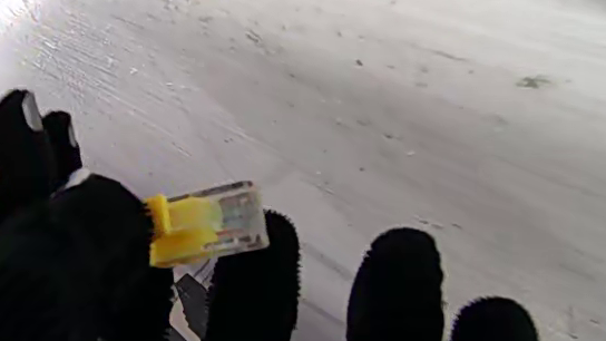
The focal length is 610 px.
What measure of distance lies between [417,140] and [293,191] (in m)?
0.108

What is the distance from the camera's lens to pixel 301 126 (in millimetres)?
273

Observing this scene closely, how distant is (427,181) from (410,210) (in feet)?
0.082

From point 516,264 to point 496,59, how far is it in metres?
0.097

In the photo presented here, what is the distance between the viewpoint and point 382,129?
23.8cm

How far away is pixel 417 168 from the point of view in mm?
243

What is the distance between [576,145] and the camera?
0.188m

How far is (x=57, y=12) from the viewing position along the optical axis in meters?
0.354

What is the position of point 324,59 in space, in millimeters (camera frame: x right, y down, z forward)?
(6, -39, 227)

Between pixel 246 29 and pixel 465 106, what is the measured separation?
8.9 centimetres

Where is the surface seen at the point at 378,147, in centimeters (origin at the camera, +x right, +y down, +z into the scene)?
(2.6, -0.8, 24.8)

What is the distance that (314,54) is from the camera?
228 mm

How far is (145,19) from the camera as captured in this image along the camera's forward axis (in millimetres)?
291

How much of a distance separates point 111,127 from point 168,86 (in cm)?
14.5

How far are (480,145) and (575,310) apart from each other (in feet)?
0.262

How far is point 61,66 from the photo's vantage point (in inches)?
16.66

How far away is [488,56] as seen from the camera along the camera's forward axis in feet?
0.601

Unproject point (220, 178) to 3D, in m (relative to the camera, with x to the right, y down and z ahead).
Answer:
(-0.053, 0.005, 0.382)
